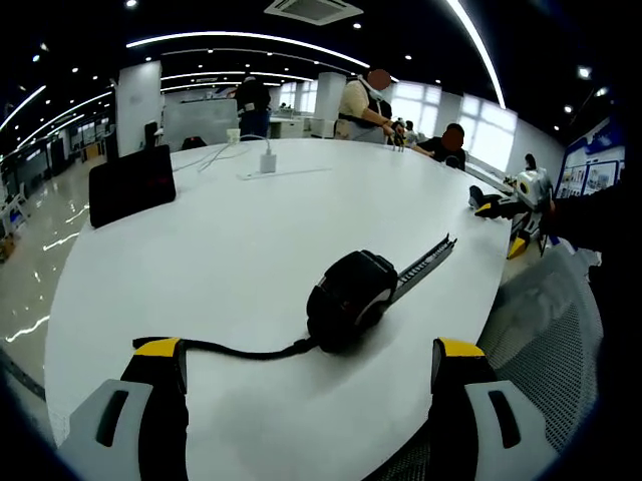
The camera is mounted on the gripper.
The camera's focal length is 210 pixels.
the case @ (351, 287) distance to camera ... 14.9 cm
point (435, 176) distance to camera ... 91.9 cm
point (328, 108) distance to camera ... 526.9 cm
point (349, 415) distance to camera ... 13.6 cm
point (376, 97) distance to camera ... 137.1 cm
point (411, 107) distance to camera ... 465.9 cm
point (436, 121) distance to camera ... 423.8 cm
est. distance the case @ (351, 287) to point (411, 107) ... 652.1 cm
